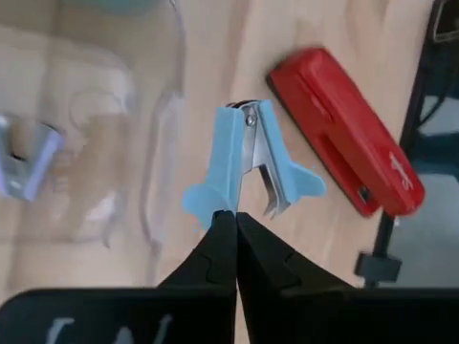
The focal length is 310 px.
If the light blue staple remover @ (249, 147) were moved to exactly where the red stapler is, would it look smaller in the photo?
yes
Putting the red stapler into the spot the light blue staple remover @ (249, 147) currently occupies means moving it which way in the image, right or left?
left
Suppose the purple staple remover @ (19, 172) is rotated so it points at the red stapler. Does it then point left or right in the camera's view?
right
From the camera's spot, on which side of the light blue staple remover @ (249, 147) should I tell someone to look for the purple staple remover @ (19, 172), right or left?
left
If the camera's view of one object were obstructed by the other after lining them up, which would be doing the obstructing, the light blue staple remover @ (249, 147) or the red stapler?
the light blue staple remover
